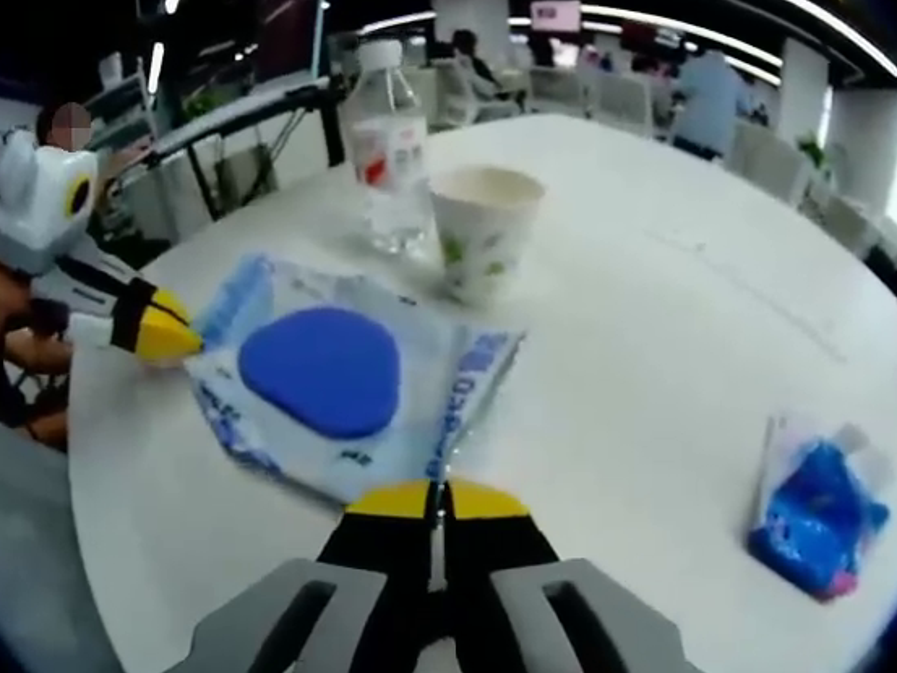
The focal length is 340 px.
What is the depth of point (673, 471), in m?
0.14
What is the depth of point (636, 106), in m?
1.60
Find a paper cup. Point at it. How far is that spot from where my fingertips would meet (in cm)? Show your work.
Where the fingertips would meet: pixel (460, 468), depth ≈ 12.8 cm
Paper cup: pixel (487, 205), depth ≈ 17.8 cm
Forward = object depth − fingertip depth = 17.8 − 12.8 = 5.0 cm
Right of the fingertips ≈ 1.9 cm
Down from the fingertips ≈ -12.3 cm
Total distance = √(forward² + right² + down²) = √(5.0² + 1.9² + (-12.3)²) = 13.4 cm
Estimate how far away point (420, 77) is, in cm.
338.2
